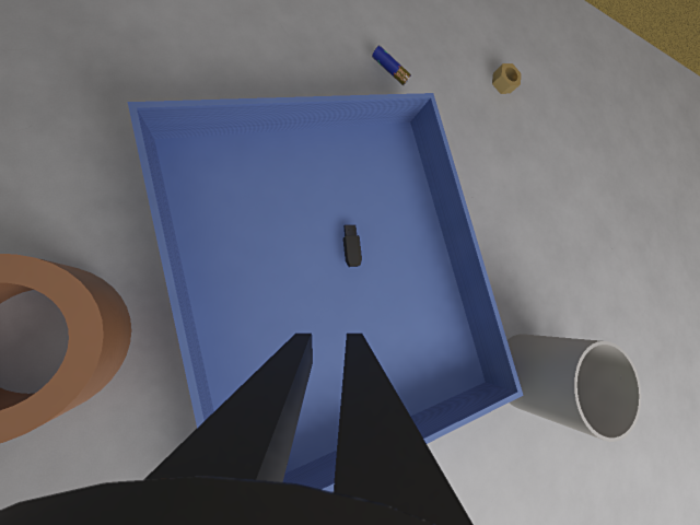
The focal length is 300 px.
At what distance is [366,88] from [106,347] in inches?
13.71

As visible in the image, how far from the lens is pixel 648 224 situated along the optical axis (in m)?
0.468

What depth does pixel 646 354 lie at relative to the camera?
421 millimetres

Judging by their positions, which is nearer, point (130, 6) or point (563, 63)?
point (130, 6)

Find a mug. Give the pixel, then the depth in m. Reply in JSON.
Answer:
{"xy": [597, 384], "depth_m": 0.312}

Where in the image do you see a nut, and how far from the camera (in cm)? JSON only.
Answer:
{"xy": [502, 81], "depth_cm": 39.7}

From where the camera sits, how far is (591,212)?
0.431 m

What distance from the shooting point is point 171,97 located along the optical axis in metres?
0.275

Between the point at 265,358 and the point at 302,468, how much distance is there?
9.8 centimetres

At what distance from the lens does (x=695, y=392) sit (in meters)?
0.441

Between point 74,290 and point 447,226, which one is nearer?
point 74,290

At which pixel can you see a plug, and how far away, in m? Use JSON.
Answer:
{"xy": [352, 246], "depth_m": 0.295}

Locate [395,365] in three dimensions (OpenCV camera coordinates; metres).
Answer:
(0.046, 0.104, 0.300)

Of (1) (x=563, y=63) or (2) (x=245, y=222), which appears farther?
(1) (x=563, y=63)

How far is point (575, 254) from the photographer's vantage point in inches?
16.06

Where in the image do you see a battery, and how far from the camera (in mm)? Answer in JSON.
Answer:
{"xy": [391, 65], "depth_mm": 345}

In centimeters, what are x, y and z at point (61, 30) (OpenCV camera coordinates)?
(-24.8, -20.0, 25.6)

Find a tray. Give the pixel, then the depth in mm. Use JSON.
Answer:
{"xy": [287, 268], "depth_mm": 281}

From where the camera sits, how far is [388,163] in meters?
0.334

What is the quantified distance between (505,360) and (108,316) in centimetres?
33.8

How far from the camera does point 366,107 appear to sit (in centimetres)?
30.0

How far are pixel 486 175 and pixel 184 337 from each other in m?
0.375
